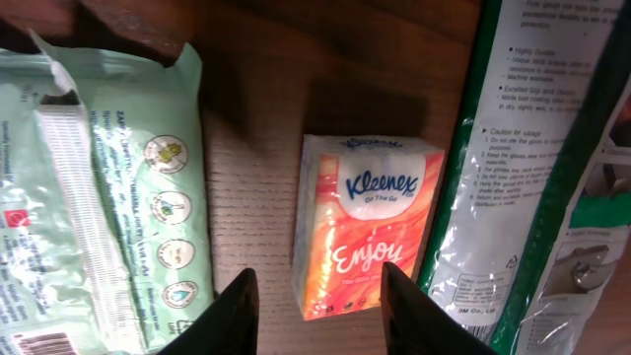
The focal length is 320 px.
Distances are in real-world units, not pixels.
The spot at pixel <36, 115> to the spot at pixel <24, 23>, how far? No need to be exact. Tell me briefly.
Best guess: 35 millimeters.
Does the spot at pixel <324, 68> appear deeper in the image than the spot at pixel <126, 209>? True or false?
True.
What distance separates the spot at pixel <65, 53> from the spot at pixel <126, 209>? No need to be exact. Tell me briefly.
roughly 48 millimeters
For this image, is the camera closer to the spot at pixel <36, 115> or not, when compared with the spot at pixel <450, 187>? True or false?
True.
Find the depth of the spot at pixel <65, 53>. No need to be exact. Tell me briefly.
Close to 90 millimeters.
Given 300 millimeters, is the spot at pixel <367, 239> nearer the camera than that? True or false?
True.
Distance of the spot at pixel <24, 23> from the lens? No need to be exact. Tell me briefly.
Somewhere near 96 millimeters.
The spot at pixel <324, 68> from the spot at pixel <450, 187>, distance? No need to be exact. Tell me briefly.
That's roughly 83 millimeters.
